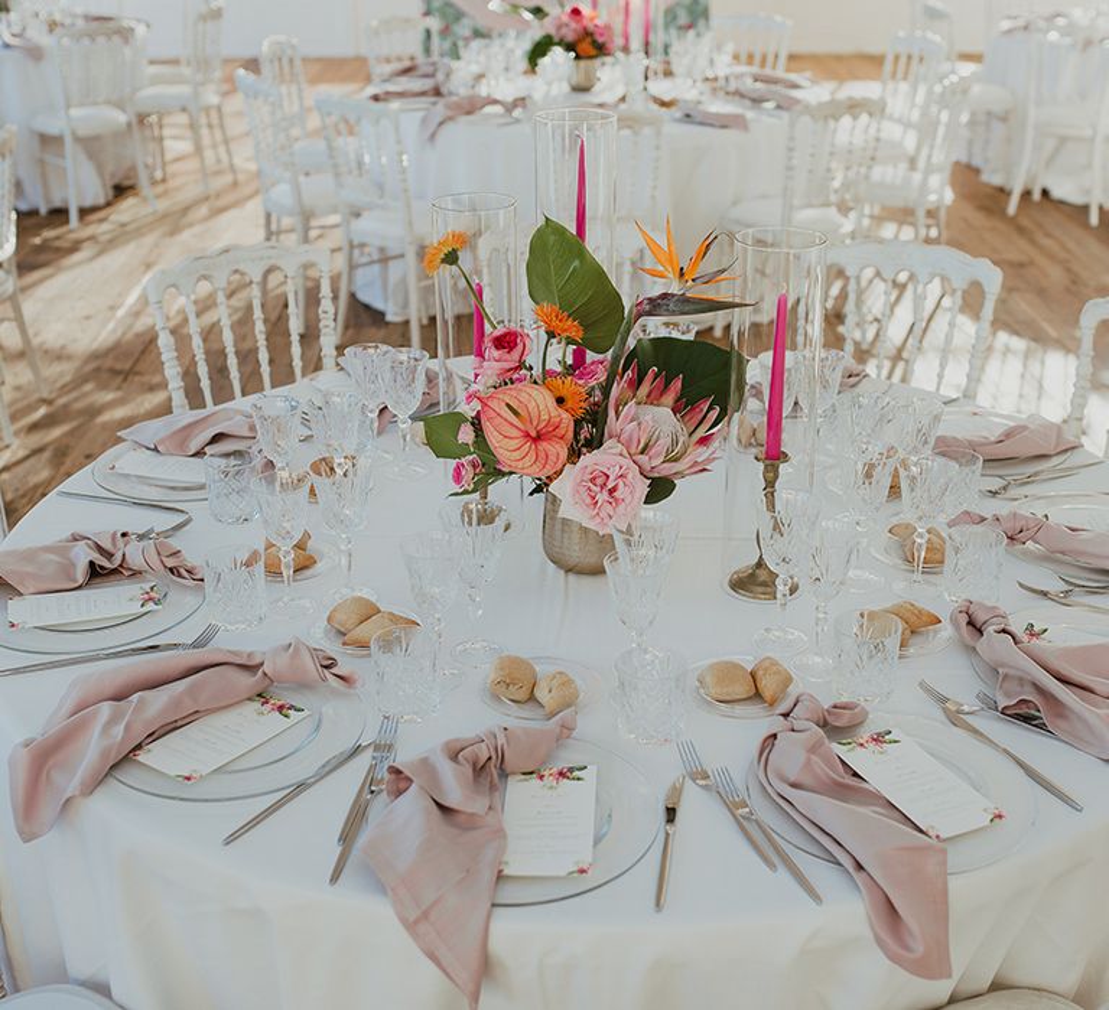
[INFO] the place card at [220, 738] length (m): 0.20
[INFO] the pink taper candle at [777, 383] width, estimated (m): 0.02
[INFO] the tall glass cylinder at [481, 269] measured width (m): 0.11
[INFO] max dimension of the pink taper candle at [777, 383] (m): 0.21
